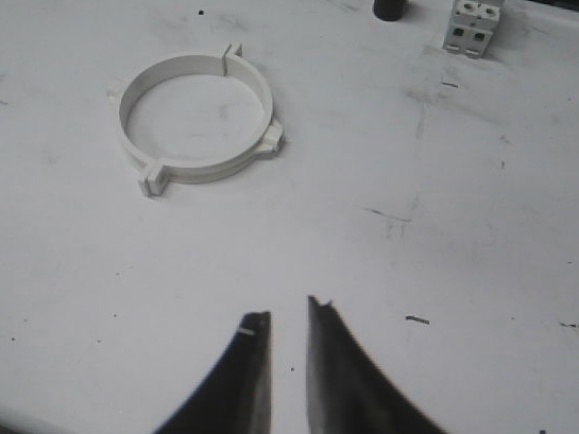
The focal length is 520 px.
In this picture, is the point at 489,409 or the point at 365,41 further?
the point at 365,41

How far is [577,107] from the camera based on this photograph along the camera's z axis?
440 mm

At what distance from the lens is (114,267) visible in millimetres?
354

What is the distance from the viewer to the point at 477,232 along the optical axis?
37.8 centimetres

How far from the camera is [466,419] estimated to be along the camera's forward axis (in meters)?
0.32

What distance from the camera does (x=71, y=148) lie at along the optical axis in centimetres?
40.1

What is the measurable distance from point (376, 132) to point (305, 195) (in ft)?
0.28

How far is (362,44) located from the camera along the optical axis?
1.540 feet

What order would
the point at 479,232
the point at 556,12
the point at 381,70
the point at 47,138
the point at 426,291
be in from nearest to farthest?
the point at 426,291 → the point at 479,232 → the point at 47,138 → the point at 381,70 → the point at 556,12

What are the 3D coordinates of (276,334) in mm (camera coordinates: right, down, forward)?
(-8, 75, 336)

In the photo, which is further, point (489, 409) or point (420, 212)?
point (420, 212)

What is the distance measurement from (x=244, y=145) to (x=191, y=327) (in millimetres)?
136

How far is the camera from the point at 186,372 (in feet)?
1.05

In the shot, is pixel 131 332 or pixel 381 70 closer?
pixel 131 332

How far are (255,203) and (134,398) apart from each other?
15.3 centimetres

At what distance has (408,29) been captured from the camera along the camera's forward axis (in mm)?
480

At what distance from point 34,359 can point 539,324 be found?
319 mm

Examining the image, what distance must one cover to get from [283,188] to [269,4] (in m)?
0.21

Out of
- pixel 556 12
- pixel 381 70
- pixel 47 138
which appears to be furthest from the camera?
pixel 556 12

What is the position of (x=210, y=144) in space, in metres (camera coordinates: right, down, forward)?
(-0.062, -0.057, 0.408)

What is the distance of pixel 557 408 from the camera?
12.63 inches

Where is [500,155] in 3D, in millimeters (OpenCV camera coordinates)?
(165, -48, 412)

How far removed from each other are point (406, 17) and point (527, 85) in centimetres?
12.5
